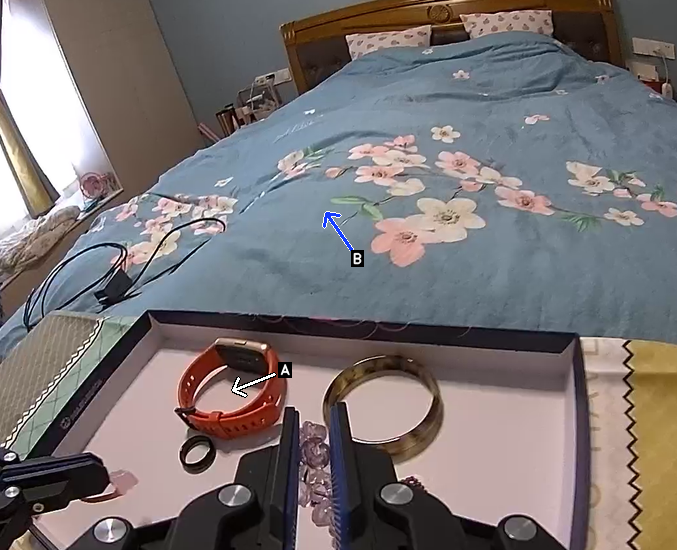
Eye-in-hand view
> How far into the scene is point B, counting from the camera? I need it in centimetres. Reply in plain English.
Close to 52.3 cm.
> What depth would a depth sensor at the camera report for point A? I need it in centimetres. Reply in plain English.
It's 23.9 cm away.
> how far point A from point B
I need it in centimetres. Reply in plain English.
About 32.6 cm apart.
